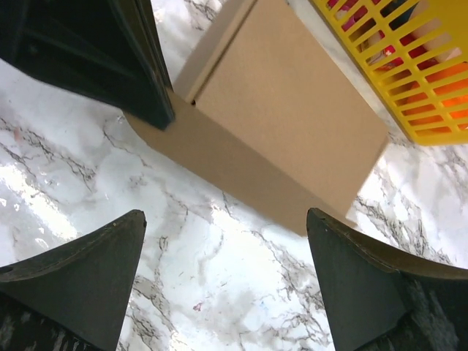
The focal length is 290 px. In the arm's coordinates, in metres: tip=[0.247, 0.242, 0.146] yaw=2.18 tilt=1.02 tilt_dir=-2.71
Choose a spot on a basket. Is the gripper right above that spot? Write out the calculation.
Basket: at (408, 45)
Spot straight below the gripper: (192, 214)
Gap right in the picture ~ 0.190 m
Gap up in the picture ~ 0.154 m
Picture right, in the arm's axes = (cos(yaw), sin(yaw)) = (cos(2.18), sin(2.18)) = (-0.572, 0.820)
Picture up, in the arm's axes = (-sin(yaw), cos(yaw)) = (-0.820, -0.572)
Move = gap right * picture right + gap up * picture up = 0.190 * (-0.572, 0.820) + 0.154 * (-0.820, -0.572) = (-0.235, 0.068) m
Goal = tip + move = (0.247, 0.242) + (-0.235, 0.068) = (0.012, 0.310) m
Length of the move = sqrt((-0.235)**2 + 0.068**2) = 0.245 m
Lined up (within 0.02 m)? 0.245 >= 0.02, so no
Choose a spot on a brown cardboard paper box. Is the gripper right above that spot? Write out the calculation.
Brown cardboard paper box: at (280, 131)
Spot straight below the gripper: (192, 214)
Gap right in the picture ~ 0.049 m
Gap up in the picture ~ 0.057 m
Picture right, in the arm's axes = (cos(yaw), sin(yaw)) = (cos(2.18), sin(2.18)) = (-0.572, 0.820)
Picture up, in the arm's axes = (-sin(yaw), cos(yaw)) = (-0.820, -0.572)
Move = gap right * picture right + gap up * picture up = 0.049 * (-0.572, 0.820) + 0.057 * (-0.820, -0.572) = (-0.075, 0.008) m
Goal = tip + move = (0.247, 0.242) + (-0.075, 0.008) = (0.172, 0.250) m
Length of the move = sqrt((-0.075)**2 + 0.008**2) = 0.075 m
Lined up (within 0.02 m)? 0.075 >= 0.02, so no
